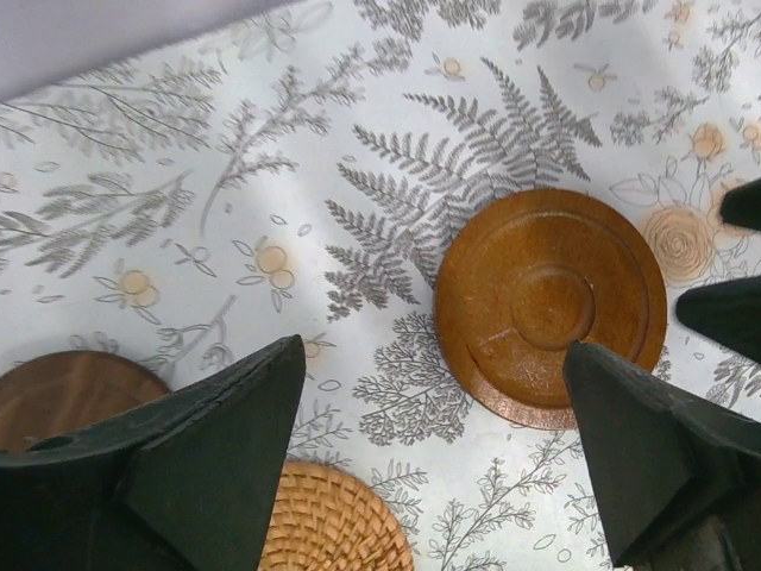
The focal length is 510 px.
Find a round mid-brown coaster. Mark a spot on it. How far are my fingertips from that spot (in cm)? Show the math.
Where the fingertips would meet: at (436, 355), depth ≈ 14.9 cm
Round mid-brown coaster: at (547, 284), depth ≈ 23.5 cm
Ahead = object depth - fingertip depth = 23.5 - 14.9 = 8.6 cm
Right of the fingertips ≈ 5.0 cm
Down from the fingertips ≈ -2.2 cm
Distance = sqrt(ahead^2 + right^2 + down^2) = sqrt(8.6^2 + 5.0^2 + (-2.2)^2) = 10.2 cm
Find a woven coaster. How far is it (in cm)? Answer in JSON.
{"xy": [334, 532], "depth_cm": 21.5}
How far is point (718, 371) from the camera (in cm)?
25.2
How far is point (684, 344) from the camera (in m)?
0.250
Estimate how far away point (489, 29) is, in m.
0.251
